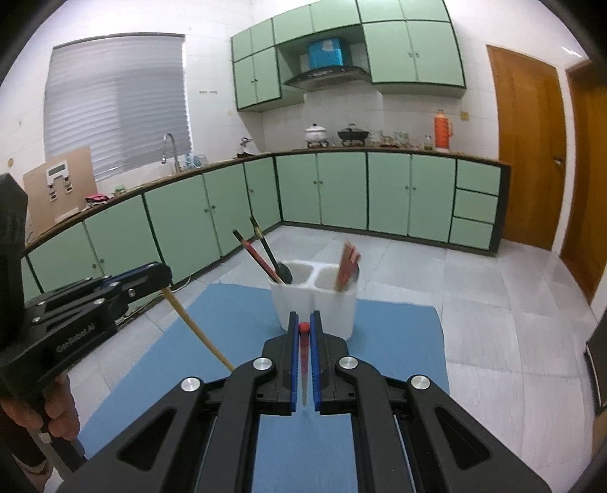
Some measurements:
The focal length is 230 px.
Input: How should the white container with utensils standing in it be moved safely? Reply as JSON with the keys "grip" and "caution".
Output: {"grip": "hold the container firmly by its sides", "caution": "keep it upright so the utensils do not fall out"}
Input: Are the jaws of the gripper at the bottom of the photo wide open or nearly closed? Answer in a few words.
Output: Nearly closed
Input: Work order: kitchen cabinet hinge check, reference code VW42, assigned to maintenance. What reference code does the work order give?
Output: The work order gives the reference code VW42.
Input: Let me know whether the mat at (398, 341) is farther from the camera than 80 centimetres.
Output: no
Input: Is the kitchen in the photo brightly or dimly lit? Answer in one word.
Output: Brightly
